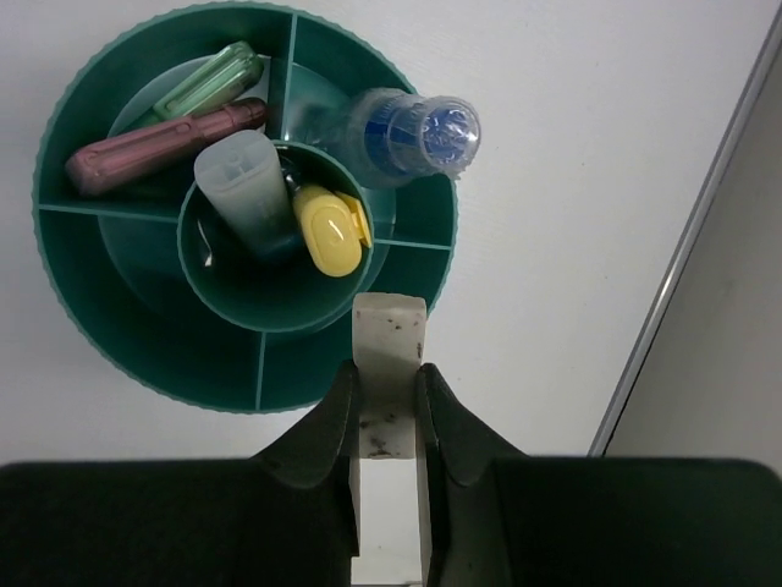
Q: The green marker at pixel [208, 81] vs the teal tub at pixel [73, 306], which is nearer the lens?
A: Pretty sure it's the teal tub.
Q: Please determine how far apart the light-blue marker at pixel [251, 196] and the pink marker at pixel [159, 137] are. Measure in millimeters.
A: About 71 mm apart.
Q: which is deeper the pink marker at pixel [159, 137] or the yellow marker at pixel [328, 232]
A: The pink marker, I'd say.
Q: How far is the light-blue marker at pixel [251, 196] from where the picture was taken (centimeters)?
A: Roughly 13.9 cm from the viewpoint.
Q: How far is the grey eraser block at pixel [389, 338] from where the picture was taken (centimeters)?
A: 12.9 cm from the camera.
